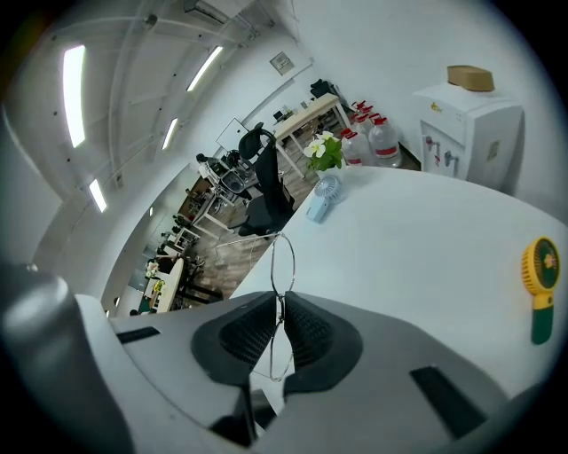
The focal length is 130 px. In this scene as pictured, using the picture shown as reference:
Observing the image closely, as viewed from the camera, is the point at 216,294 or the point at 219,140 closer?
the point at 216,294

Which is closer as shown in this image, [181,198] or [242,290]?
[242,290]

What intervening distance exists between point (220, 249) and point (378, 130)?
3312 millimetres

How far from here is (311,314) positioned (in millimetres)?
72

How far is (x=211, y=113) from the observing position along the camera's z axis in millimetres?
3561

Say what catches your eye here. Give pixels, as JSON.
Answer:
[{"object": "thin wire glasses", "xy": [282, 265]}]

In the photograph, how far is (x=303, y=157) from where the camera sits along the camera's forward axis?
2.65 meters

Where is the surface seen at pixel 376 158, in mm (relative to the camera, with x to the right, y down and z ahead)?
(964, -692, 1120)

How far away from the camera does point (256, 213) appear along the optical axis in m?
1.40

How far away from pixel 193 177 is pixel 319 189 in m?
6.60

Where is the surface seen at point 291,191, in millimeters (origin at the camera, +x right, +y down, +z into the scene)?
(156, -580, 2179)

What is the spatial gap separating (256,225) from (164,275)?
133.4cm

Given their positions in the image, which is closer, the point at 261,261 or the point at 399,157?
the point at 261,261

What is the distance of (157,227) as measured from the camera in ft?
13.33

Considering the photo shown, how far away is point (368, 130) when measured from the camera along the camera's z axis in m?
1.02

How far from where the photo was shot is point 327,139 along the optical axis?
291 mm

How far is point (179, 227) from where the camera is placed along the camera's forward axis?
4647mm

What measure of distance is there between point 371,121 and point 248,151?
119.8 cm
